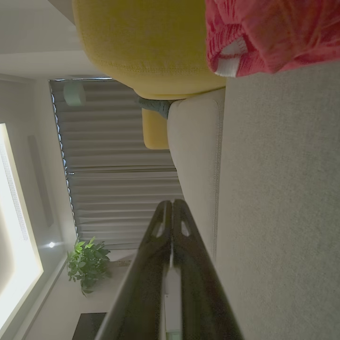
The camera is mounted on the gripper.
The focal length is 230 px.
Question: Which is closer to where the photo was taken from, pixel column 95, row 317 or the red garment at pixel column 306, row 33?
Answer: red garment at pixel column 306, row 33

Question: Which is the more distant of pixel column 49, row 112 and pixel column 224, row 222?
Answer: pixel column 49, row 112

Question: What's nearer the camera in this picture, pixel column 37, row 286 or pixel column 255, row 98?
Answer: pixel column 255, row 98

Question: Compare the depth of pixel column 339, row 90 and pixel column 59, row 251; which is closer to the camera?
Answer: pixel column 339, row 90

